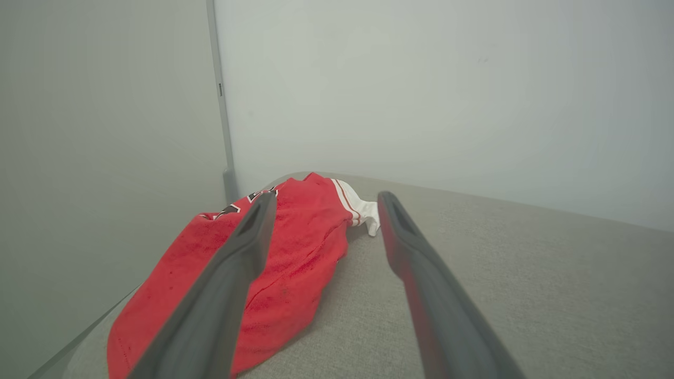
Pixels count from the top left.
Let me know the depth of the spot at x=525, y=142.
around 22.9 in
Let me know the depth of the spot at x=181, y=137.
around 27.5 in
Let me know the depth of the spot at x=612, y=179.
around 21.5 in
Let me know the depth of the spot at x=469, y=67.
around 22.2 in
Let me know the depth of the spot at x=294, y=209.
around 11.4 in
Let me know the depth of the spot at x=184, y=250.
around 11.2 in
